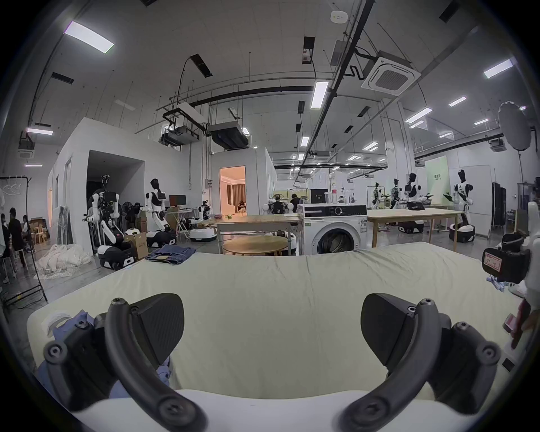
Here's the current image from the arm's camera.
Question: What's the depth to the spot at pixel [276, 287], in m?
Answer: 0.568 m

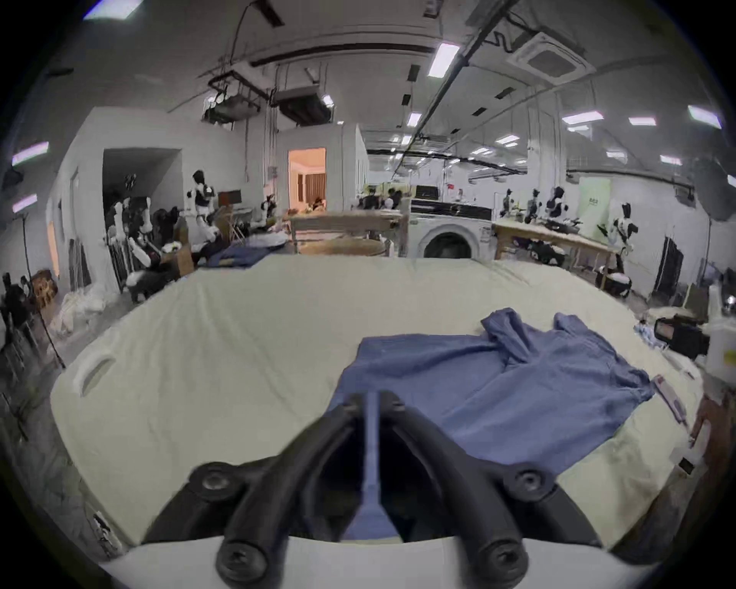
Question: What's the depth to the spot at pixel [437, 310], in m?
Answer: 0.528 m

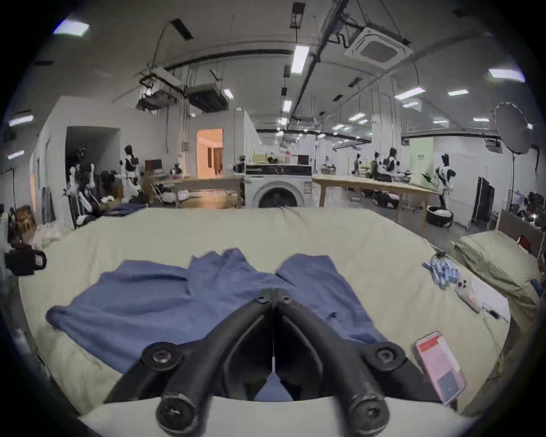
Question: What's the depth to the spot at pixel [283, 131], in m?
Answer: 7.440 m

